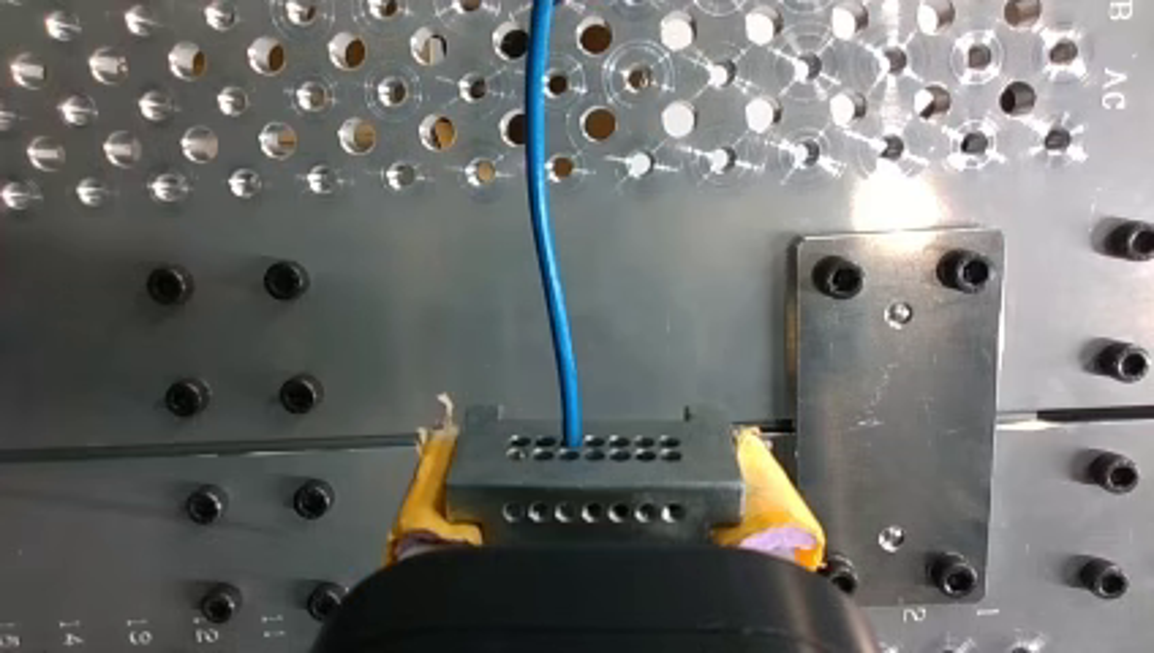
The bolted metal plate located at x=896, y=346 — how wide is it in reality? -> Around 5 cm, I'd say.
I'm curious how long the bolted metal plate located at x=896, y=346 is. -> Maybe 10 cm.
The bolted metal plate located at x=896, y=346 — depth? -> That's 21 cm.
